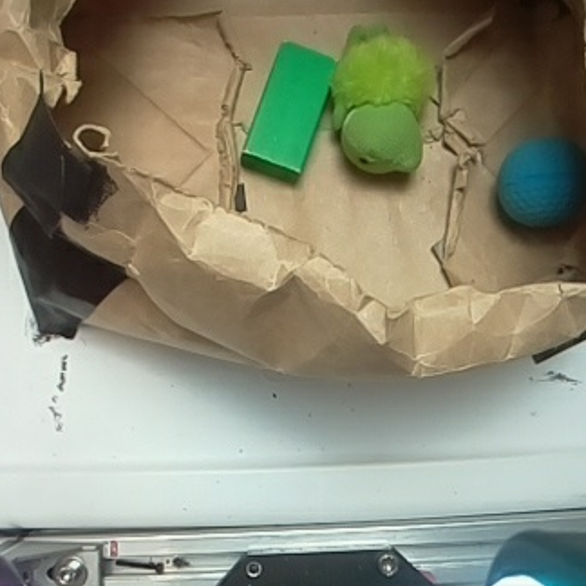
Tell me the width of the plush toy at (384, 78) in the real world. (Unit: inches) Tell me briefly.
Approximately 1.6 inches.
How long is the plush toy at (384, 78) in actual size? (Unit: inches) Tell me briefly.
2.5 inches.
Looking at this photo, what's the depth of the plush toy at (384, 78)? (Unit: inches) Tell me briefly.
Somewhere near 10.2 inches.
